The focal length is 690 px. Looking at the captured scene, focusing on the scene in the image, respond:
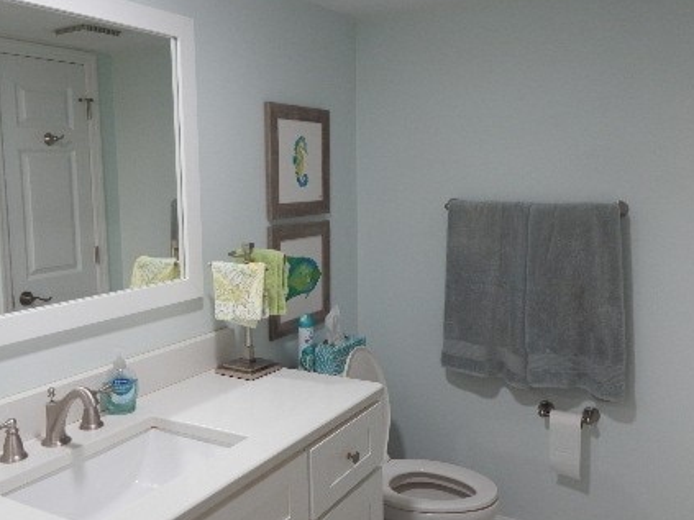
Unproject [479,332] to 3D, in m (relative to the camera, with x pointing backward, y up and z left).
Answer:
(-2.66, -0.28, -0.51)

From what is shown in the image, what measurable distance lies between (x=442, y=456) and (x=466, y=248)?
2.99 feet

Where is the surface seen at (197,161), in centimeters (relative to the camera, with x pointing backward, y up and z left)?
(-204, 29, 45)

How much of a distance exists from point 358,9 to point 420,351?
1413mm

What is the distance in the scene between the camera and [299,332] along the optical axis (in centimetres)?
247

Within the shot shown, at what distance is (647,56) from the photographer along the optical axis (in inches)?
92.9

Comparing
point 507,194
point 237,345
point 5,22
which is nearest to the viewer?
point 5,22

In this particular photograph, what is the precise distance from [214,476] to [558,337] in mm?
1557

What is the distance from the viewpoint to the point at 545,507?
273 centimetres

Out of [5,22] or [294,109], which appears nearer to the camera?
[5,22]

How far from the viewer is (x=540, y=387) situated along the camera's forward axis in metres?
2.58

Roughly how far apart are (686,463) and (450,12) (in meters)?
1.87

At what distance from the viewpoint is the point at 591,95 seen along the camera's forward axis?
2.46m

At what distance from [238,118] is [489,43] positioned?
41.1 inches

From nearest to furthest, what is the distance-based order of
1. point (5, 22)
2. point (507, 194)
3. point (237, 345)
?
point (5, 22)
point (237, 345)
point (507, 194)

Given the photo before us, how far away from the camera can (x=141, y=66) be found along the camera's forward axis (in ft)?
6.09

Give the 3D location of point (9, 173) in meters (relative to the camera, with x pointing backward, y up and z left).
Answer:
(-1.57, 0.20, 0.78)

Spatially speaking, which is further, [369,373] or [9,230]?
[369,373]

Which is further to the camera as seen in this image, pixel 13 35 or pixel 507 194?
pixel 507 194

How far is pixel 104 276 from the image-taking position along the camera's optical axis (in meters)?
1.79

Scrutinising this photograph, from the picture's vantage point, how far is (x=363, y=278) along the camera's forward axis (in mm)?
2992

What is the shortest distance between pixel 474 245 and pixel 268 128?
0.90 metres

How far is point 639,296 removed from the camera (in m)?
2.47
